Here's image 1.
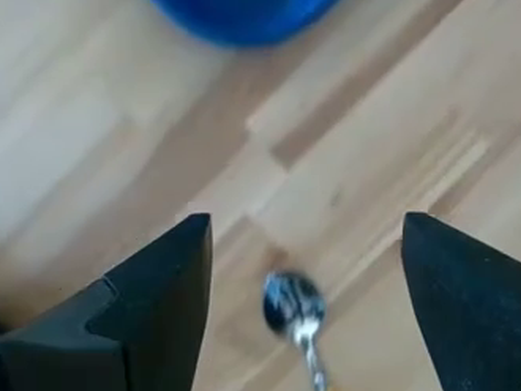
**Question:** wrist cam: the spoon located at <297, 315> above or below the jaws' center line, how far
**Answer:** 7.0 inches down

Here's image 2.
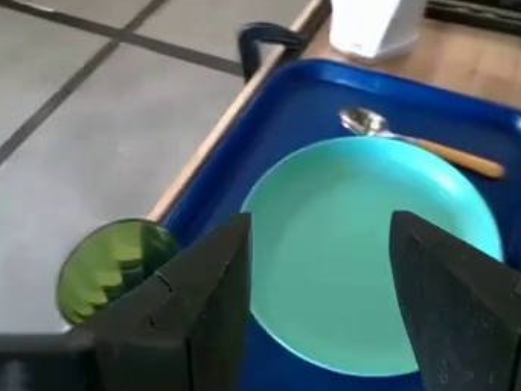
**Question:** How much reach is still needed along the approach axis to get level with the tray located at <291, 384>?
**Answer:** 9.6 inches

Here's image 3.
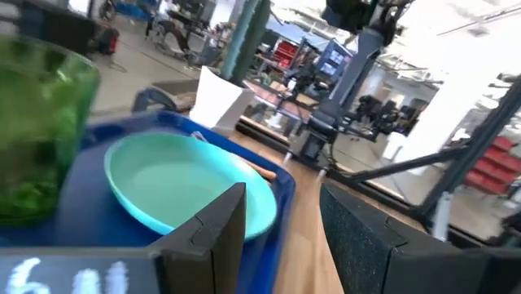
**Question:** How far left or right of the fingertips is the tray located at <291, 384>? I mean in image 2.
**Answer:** 0.1 inches to the left

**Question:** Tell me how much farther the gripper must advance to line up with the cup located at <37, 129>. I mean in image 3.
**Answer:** 4.5 inches

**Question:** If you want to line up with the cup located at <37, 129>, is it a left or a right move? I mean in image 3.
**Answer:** left

